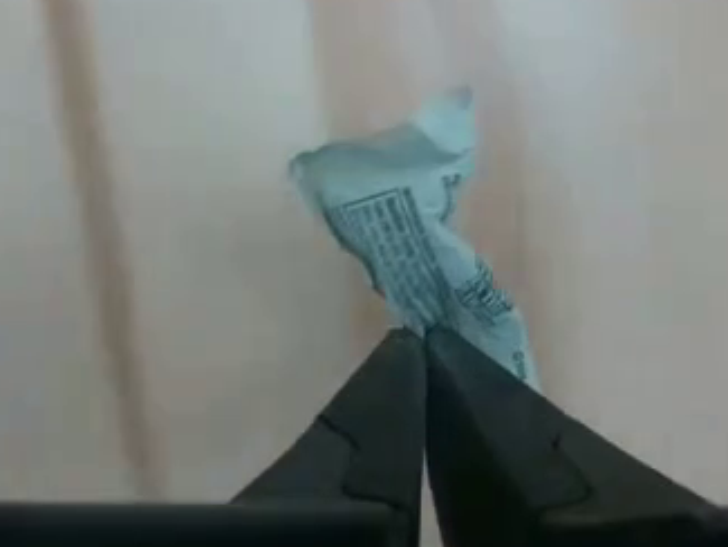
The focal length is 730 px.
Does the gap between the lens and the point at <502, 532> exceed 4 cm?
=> Yes.
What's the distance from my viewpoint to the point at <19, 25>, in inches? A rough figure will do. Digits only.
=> 5
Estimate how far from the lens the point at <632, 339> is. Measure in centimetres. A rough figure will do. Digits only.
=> 14
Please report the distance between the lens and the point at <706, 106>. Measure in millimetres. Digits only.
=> 143
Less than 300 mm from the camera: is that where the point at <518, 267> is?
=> Yes.
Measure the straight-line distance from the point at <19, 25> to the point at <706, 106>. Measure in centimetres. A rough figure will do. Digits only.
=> 13
